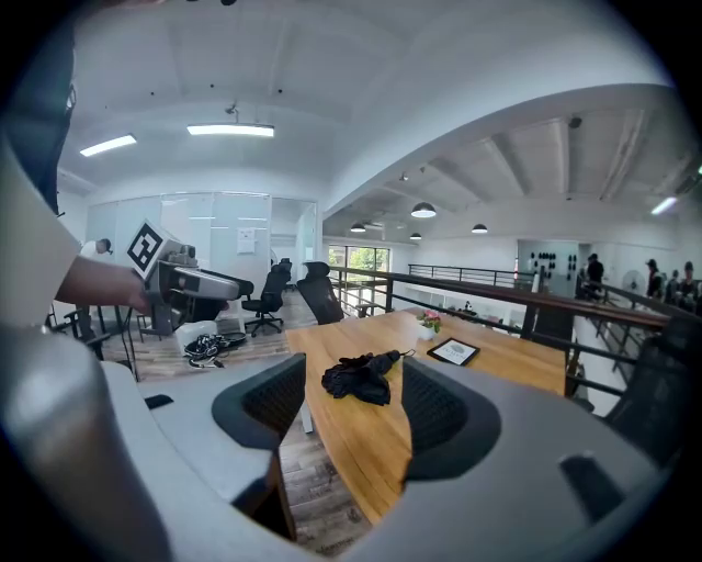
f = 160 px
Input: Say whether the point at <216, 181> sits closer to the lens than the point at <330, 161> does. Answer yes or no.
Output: yes
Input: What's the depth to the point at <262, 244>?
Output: approx. 2.89 m
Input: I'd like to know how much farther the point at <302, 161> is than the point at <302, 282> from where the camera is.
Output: approx. 1.47 m
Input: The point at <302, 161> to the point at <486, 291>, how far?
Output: approx. 3.80 m
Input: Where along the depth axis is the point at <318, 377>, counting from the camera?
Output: approx. 0.48 m
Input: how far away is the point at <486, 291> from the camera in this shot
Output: approx. 0.88 m
